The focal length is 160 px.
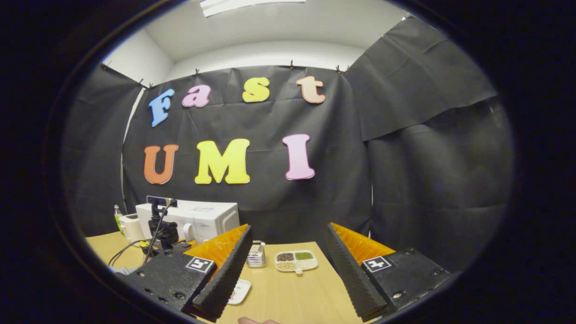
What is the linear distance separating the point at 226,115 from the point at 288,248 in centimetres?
93.3

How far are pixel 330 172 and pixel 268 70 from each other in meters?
0.953

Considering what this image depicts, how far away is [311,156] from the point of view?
2.736 ft

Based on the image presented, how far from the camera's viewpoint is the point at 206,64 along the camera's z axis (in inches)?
36.27

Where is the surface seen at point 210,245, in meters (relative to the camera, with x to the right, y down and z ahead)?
(-0.061, 0.075, 0.092)

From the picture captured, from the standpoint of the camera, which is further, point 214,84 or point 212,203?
point 214,84

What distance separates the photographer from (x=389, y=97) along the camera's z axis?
0.611 meters

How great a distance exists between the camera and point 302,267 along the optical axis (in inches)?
16.21

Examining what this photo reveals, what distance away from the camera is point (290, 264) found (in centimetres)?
43.9

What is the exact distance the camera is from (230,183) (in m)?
0.798

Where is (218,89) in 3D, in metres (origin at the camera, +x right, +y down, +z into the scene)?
(-0.500, -0.603, 0.901)

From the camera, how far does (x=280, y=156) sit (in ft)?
2.753

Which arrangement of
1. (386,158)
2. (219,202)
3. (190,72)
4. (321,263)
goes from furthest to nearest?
(190,72), (219,202), (386,158), (321,263)

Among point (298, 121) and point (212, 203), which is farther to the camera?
point (298, 121)

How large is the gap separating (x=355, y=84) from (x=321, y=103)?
351mm

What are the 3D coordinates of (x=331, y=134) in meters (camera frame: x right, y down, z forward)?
(0.261, -0.187, 0.872)

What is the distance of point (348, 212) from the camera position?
781 mm

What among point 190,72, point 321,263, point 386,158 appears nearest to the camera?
point 321,263

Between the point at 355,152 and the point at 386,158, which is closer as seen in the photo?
the point at 386,158

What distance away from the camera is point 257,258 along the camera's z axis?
0.446 m

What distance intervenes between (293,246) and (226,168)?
1.966 ft

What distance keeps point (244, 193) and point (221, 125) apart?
0.494m

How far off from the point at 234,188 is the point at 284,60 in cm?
124.9
